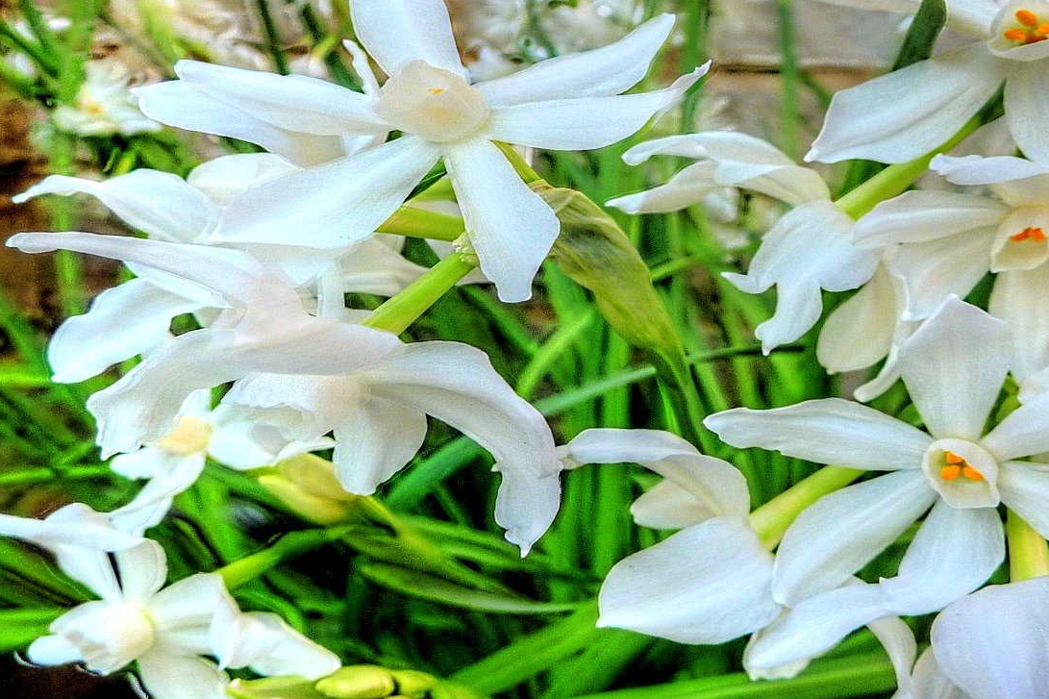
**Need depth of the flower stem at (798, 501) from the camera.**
Approximately 9 cm.

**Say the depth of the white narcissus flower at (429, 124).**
Approximately 8 cm.

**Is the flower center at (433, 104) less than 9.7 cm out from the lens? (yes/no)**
Yes.

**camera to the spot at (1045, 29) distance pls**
Approximately 8 cm.

